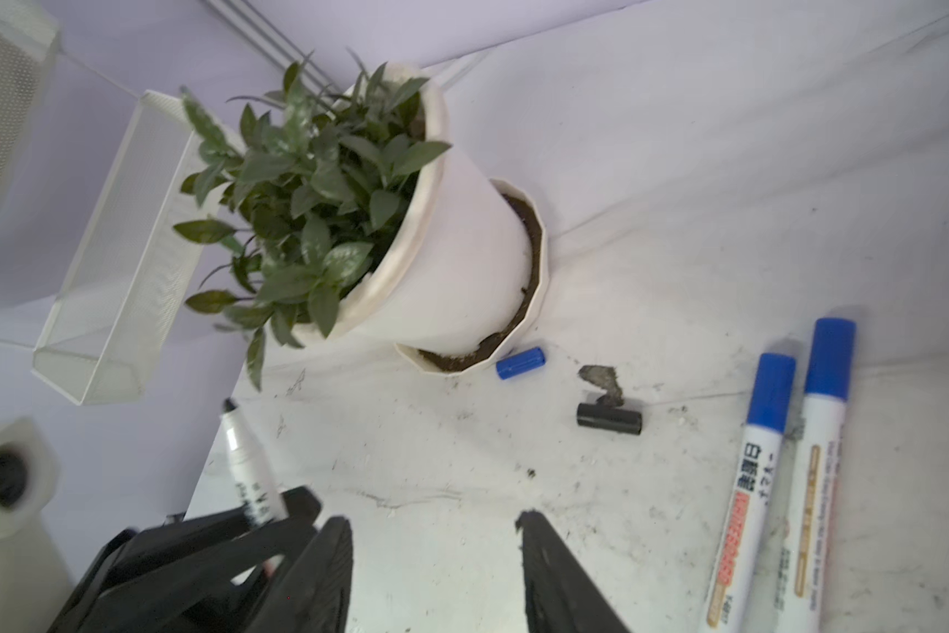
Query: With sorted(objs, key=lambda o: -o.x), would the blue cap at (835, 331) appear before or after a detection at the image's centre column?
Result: before
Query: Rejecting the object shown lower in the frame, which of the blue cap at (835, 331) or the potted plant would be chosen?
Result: the potted plant
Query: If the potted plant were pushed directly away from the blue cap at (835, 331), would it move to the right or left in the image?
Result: left
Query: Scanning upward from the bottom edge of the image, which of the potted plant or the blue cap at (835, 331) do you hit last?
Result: the potted plant
